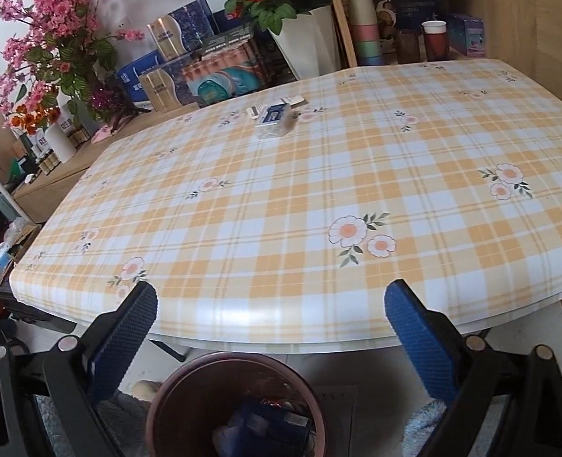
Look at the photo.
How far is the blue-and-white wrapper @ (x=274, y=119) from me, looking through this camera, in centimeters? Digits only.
43.9
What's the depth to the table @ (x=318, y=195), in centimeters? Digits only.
32.6
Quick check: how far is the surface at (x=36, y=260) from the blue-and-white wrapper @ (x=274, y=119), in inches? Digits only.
22.5
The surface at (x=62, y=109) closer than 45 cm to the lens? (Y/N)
N
